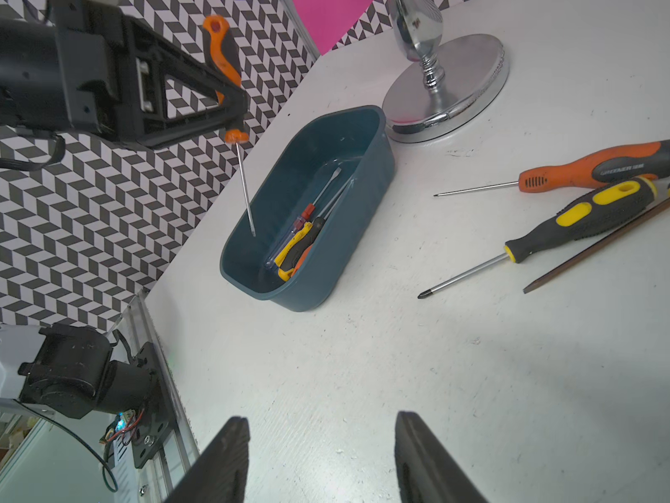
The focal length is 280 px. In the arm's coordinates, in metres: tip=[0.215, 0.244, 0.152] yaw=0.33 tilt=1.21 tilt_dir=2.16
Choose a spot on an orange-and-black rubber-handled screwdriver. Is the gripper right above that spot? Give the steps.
Orange-and-black rubber-handled screwdriver: at (220, 42)
Where the gripper would land: (421, 461)
Offset right in the picture: about -0.031 m
Offset up in the picture: about 0.222 m
Picture right, in the arm's axes = (cos(yaw), sin(yaw)) = (cos(0.33), sin(0.33)) = (0.946, 0.324)
Picture up, in the arm's axes = (-sin(yaw), cos(yaw)) = (-0.324, 0.946)
Move = offset right * picture right + offset up * picture up = -0.031 * (0.946, 0.324) + 0.222 * (-0.324, 0.946) = (-0.101, 0.200) m
Goal = tip + move = (0.215, 0.244) + (-0.101, 0.200) = (0.114, 0.444) m
Length of the move = sqrt((-0.101)^2 + 0.200^2) = 0.224 m
Lined up (within 0.02 m)? 0.224 >= 0.02, so no
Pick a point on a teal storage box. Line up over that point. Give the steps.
Teal storage box: at (343, 140)
Where the gripper would land: (421, 461)
Offset right in the picture: about -0.011 m
Offset up in the picture: about 0.336 m
Picture right, in the arm's axes = (cos(yaw), sin(yaw)) = (cos(0.33), sin(0.33)) = (0.946, 0.324)
Picture up, in the arm's axes = (-sin(yaw), cos(yaw)) = (-0.324, 0.946)
Move = offset right * picture right + offset up * picture up = -0.011 * (0.946, 0.324) + 0.336 * (-0.324, 0.946) = (-0.119, 0.314) m
Goal = tip + move = (0.215, 0.244) + (-0.119, 0.314) = (0.096, 0.558) m
Length of the move = sqrt((-0.119)^2 + 0.314^2) = 0.336 m
Lined up before the move (within 0.02 m)? 0.336 >= 0.02, so no
